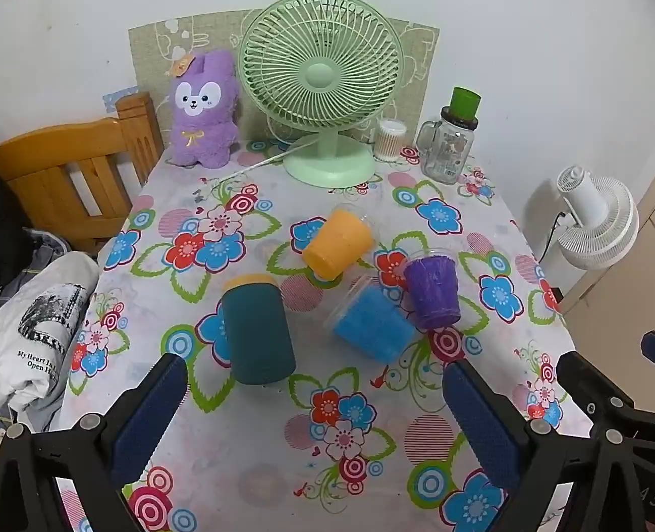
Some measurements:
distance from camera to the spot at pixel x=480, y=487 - 25 cm.
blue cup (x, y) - x=371, y=323
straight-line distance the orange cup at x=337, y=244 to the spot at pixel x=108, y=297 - 33 cm.
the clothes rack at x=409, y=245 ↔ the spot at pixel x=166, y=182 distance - Not visible.
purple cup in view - Yes.
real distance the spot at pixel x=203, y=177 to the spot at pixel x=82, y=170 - 38 cm.
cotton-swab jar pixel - x=390, y=140
